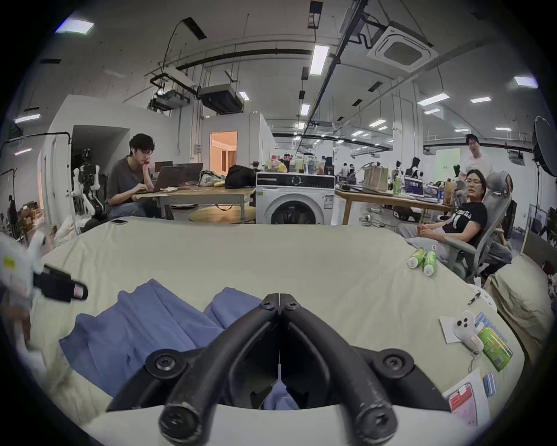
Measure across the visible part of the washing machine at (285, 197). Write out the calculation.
Actual size ≈ 58.0 cm
Edge pixels: (256, 197), (333, 199)
Apparent size = √((333 − 256)² + (199 − 197)²) = 77 px
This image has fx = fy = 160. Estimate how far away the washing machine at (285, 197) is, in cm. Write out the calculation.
Distance = focal length × actual size / apparent size = 160 × 58.0 / 77 = 120.5 cm
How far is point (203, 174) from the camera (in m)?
1.296
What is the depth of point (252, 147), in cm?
566.7
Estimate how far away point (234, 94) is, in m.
4.222
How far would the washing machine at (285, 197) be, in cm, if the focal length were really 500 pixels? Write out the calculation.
Distance = focal length × actual size / apparent size = 500 × 58.0 / 77 = 376.6 cm
